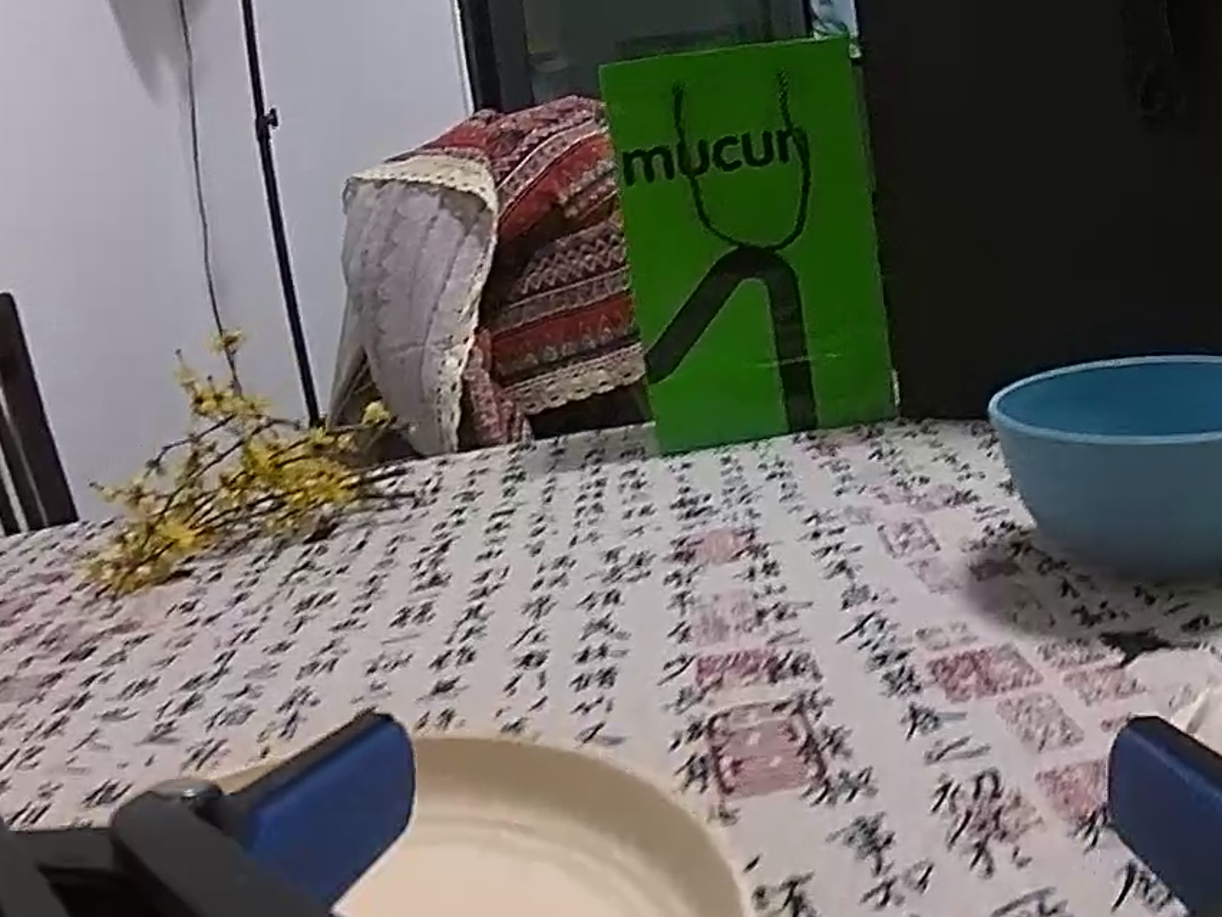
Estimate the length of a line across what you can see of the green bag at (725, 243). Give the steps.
Physical size ≈ 17.4 cm
Endpoints: (628, 259), (872, 221)
Size in pixels = √((872 − 628)² + (259 − 221)²) = 247 px
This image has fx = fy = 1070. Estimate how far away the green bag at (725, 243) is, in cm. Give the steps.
Depth = focal length × physical size ÷ size in pixels = 1070 × 17.4 ÷ 247 = 75.4 cm
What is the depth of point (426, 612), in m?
0.53
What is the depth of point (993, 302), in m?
0.71
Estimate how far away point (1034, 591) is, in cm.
45.0
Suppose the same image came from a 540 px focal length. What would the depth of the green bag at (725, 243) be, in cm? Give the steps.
Depth = focal length × physical size ÷ size in pixels = 540 × 17.4 ÷ 247 = 38.0 cm
